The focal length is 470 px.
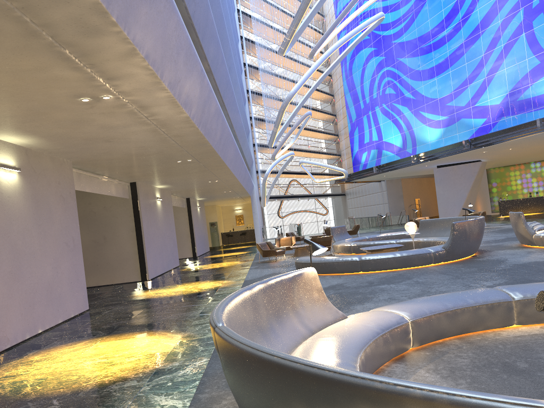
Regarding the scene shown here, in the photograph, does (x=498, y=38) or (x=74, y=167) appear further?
(x=498, y=38)

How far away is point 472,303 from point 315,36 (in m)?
60.3

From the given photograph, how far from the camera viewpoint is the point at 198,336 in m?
6.82

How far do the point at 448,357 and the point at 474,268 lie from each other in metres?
6.26

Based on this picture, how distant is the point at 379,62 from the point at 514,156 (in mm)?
12119

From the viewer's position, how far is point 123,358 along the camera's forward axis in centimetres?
605

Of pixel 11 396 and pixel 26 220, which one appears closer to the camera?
pixel 11 396

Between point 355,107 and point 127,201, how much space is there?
93.8 ft

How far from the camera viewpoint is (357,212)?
56654 mm

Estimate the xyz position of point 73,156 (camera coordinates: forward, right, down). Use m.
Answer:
(10.36, -4.38, -1.39)

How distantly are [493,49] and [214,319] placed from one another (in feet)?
90.7

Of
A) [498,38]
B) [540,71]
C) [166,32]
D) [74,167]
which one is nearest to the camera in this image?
[166,32]

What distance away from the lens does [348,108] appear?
4169cm

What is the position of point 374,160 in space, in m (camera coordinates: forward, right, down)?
(38.52, 8.37, -4.86)

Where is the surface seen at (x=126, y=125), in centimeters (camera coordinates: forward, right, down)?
(809, -250, -162)

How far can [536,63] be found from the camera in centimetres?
2303

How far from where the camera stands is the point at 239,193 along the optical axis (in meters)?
28.4

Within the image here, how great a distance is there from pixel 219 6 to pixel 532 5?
53.2 feet

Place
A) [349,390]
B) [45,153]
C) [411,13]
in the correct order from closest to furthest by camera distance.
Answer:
[349,390] < [45,153] < [411,13]

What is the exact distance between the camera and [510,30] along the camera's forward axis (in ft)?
79.7

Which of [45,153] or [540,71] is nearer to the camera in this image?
[45,153]

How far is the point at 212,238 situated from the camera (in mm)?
39008

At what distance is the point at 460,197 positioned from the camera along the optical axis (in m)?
32.9
